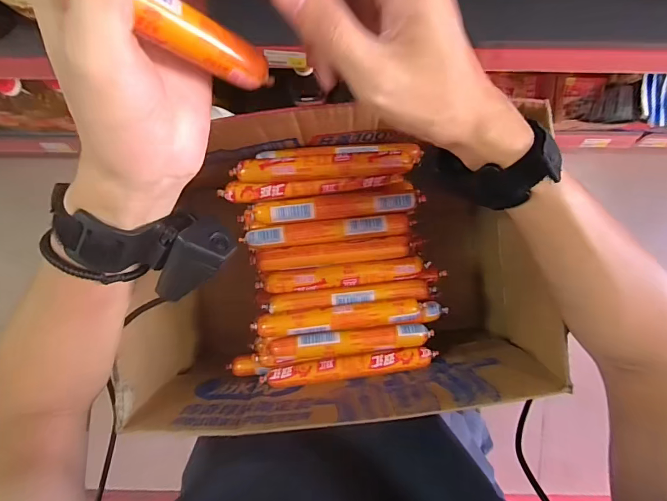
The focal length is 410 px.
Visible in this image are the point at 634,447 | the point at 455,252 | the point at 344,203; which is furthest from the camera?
the point at 455,252

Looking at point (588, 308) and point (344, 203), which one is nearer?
point (588, 308)

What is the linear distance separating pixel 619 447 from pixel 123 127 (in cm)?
36.4

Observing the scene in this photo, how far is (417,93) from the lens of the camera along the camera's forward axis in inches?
8.12

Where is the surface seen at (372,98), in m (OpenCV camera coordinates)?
(0.019, -0.075, 0.205)

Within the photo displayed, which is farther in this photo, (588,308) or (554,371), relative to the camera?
(554,371)

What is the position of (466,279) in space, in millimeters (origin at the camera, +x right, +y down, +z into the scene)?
(175, 38, 543)

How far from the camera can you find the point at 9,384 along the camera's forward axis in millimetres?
286

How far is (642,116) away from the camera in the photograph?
0.78 metres

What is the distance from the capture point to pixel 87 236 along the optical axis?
0.753 ft

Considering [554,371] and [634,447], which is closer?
[634,447]

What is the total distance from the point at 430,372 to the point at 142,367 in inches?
10.21

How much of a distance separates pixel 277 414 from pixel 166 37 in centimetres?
28.4

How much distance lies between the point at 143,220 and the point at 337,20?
0.15 metres

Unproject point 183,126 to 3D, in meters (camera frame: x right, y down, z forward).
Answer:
(-0.078, -0.064, 0.216)

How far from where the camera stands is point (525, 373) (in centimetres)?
34.3

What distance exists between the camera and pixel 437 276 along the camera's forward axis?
1.357 feet

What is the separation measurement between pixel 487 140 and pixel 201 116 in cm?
15.9

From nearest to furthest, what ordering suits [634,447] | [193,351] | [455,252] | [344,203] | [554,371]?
[634,447] < [554,371] < [344,203] < [193,351] < [455,252]

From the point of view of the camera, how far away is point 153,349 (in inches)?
15.22

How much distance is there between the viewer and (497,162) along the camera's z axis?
0.797 ft

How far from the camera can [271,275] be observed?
386mm

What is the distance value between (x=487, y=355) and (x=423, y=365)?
2.47 inches
